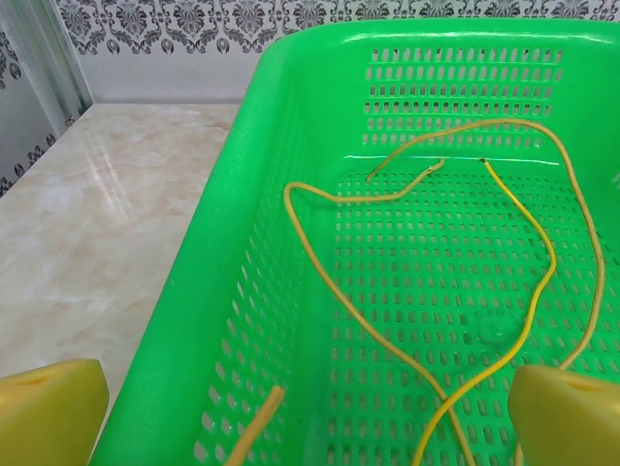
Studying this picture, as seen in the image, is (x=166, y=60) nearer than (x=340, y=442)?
No

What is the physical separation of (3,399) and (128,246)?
21.2cm

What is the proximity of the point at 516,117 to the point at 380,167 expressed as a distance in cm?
10.2

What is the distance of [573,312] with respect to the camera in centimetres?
21.6

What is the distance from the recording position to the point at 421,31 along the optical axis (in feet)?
0.87

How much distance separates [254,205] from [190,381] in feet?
0.25

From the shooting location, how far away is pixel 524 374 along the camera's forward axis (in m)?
0.09

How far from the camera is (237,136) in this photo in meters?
0.18

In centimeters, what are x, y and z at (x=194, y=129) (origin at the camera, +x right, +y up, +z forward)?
(-10.8, 9.6, 37.8)

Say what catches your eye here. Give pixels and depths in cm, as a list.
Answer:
- green basket (239, 242): 14.2 cm

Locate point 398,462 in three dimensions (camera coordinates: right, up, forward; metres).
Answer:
(0.036, -0.094, 0.166)

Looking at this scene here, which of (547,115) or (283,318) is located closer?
(283,318)

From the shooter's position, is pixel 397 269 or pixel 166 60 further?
pixel 166 60

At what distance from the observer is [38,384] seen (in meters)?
0.08

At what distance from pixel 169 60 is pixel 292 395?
387mm

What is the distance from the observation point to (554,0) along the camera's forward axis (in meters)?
0.37

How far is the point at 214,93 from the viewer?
451 millimetres

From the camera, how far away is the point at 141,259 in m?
0.26
